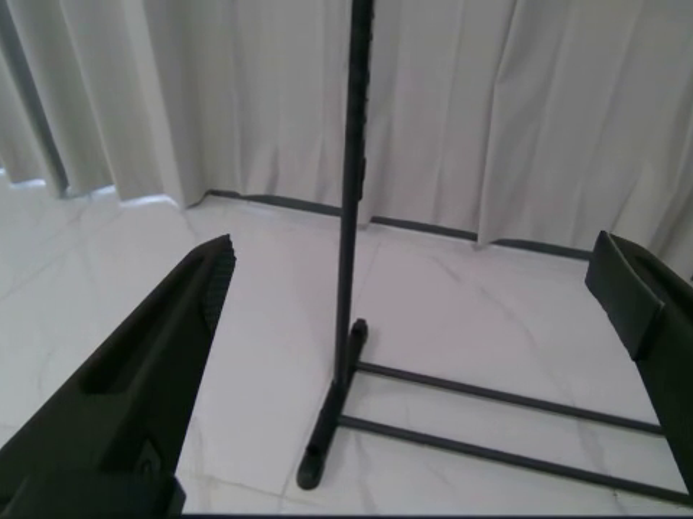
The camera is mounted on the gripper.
### which is deeper pixel (354, 185) or pixel (238, 300)
pixel (238, 300)

### How far does the camera sit from pixel (292, 225)? I need it in feet.
4.8 ft

### Straight-line distance, pixel (292, 225) to pixel (406, 247)? I need it in feet.
1.2 ft

### Estimate how far from the lens pixel (315, 254) is. I need it in feet.
4.5 ft

### Between pixel (238, 300) and pixel (399, 268), how far is it? I need it in feet.
1.5 ft

### How far away from the viewer does pixel (387, 212) sit? I need it in feet.
4.9 ft

### depth from camera for pixel (399, 268)
I need it in feet.
4.3 ft

